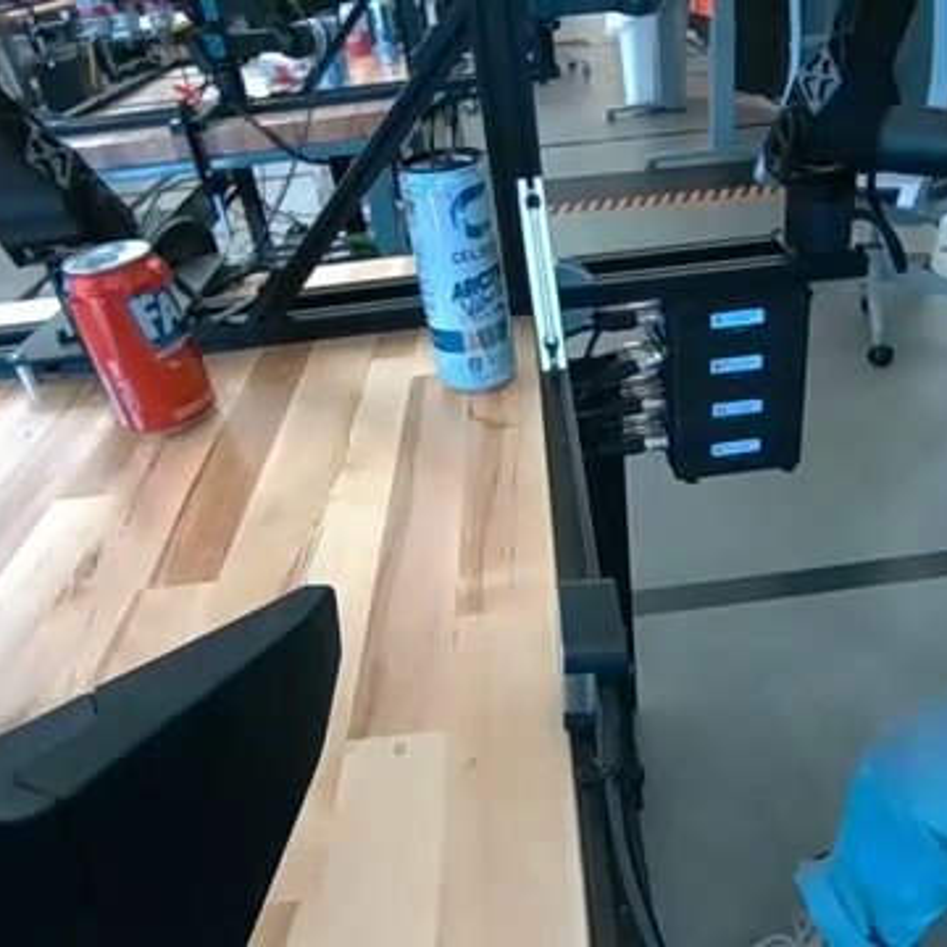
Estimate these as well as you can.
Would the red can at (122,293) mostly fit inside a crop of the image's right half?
no

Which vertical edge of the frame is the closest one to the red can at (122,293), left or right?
left

